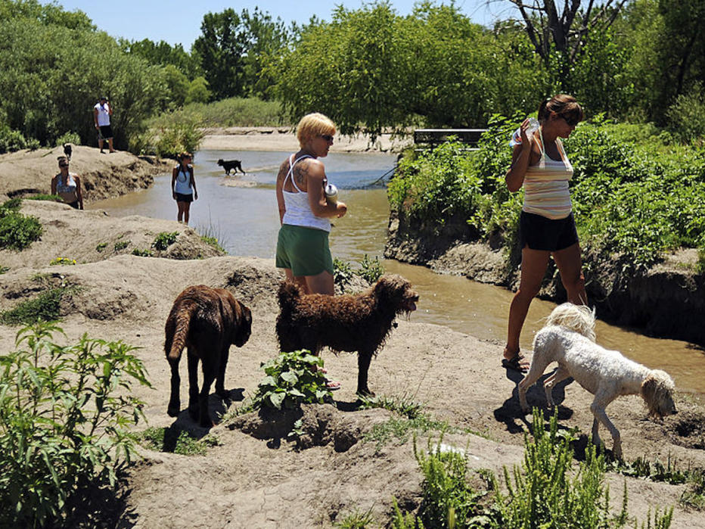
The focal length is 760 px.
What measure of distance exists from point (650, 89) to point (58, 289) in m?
19.0

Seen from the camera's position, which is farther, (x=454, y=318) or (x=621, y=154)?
(x=621, y=154)

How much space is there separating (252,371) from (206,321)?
5.60 feet

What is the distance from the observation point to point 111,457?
4.39 m

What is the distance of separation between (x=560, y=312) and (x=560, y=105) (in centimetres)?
178

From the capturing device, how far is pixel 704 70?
22.8 metres

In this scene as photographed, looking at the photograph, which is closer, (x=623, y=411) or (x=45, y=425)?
(x=45, y=425)

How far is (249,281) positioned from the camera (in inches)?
367

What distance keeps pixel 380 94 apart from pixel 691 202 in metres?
13.9

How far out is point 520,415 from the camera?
5.86 meters

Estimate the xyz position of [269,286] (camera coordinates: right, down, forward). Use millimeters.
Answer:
(-1015, 269, 9262)

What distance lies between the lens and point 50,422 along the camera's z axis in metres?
4.03

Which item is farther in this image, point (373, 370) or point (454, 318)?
point (454, 318)

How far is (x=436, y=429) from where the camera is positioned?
4.91 m

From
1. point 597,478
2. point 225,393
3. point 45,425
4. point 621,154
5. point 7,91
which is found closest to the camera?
point 597,478

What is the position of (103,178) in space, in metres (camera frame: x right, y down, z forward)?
(-7.88, -2.70, 23.79)

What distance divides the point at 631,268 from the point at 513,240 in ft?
7.65

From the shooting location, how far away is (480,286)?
12.1 metres

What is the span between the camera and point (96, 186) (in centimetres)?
2317

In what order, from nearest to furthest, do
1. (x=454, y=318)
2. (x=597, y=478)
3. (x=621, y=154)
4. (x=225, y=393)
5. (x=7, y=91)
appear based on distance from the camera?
(x=597, y=478) < (x=225, y=393) < (x=454, y=318) < (x=621, y=154) < (x=7, y=91)

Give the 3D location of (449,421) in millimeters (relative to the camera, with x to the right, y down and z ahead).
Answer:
(700, 1134, 5477)

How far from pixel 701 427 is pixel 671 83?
18.6 m

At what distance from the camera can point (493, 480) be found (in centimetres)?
373
